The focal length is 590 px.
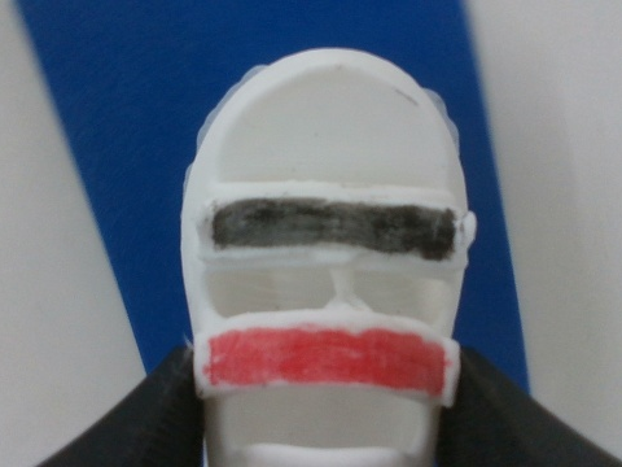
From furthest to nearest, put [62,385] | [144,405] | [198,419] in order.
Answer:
[62,385] → [198,419] → [144,405]

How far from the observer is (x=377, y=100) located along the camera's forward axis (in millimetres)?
104

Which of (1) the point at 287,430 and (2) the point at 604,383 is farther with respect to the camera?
(2) the point at 604,383

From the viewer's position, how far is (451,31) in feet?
0.474

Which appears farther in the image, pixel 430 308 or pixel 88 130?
pixel 88 130

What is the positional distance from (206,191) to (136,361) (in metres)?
0.089

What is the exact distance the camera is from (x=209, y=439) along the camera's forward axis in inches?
4.12

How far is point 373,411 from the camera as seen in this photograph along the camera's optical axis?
9.8cm

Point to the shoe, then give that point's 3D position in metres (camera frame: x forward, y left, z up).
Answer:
[327,156], at (0.101, -0.003, 0.013)

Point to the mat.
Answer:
(134,130)

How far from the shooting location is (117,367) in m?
0.171

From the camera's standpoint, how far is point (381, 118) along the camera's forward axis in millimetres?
103

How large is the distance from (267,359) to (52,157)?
95 mm

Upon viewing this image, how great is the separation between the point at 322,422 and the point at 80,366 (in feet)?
0.335

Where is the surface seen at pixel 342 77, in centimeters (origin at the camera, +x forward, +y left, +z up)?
(10.3, -0.6, 2.7)

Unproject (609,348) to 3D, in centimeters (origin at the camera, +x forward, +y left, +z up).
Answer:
(17.2, -8.5, -3.3)

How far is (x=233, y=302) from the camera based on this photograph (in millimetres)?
100

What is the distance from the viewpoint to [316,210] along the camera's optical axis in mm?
97
